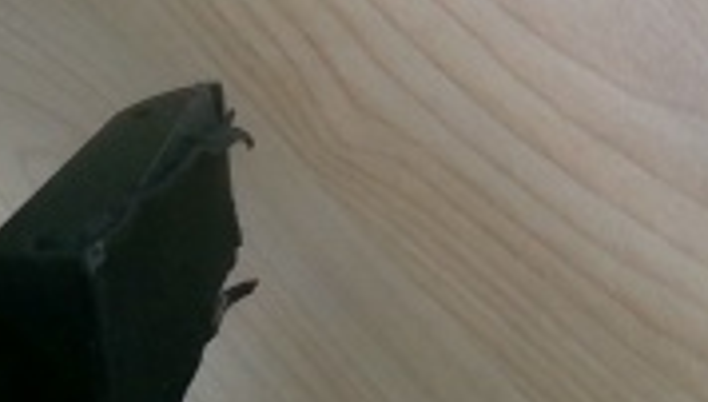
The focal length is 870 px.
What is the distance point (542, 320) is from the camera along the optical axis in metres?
0.204

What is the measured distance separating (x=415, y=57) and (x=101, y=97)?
72 mm

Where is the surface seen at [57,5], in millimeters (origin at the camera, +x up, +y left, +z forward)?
(44, 66, 199)

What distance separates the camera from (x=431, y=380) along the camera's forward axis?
8.19 inches

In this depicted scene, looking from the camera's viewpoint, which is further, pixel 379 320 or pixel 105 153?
pixel 379 320

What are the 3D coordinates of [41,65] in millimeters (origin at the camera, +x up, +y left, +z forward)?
(31, 70, 202)

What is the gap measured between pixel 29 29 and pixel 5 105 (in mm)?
18

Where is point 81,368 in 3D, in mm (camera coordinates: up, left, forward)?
(-13, 21, 73)

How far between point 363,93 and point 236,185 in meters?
0.036

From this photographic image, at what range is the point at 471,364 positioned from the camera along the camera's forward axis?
20.7 cm

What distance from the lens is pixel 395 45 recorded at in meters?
0.195

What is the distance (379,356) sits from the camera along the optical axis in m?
0.208

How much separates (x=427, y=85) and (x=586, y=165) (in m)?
0.041

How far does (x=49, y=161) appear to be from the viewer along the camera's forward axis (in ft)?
0.675

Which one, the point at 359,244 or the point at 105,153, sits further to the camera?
the point at 359,244

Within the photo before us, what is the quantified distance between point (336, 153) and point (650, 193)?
0.073 meters

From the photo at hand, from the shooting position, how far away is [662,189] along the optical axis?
196 millimetres

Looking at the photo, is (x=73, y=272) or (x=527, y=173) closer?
(x=73, y=272)

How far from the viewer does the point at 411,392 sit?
20.9cm

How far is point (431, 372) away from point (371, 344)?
1.5cm

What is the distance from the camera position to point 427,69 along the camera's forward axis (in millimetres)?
195
